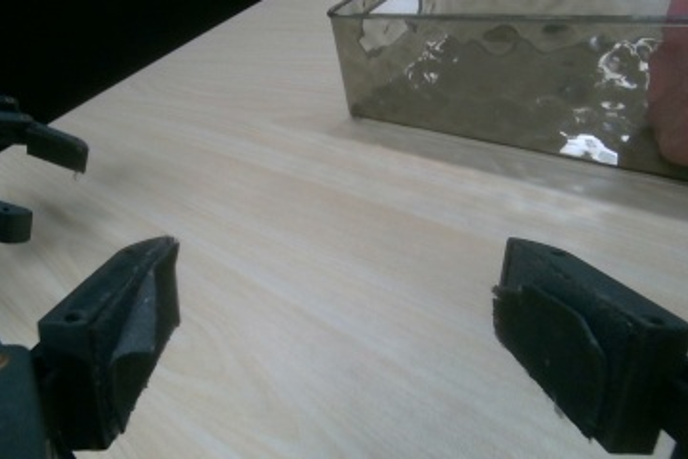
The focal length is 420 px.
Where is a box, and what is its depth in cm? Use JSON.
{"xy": [522, 73], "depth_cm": 21.2}
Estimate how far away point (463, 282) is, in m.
0.19
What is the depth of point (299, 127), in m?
0.33
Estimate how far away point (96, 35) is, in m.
0.94
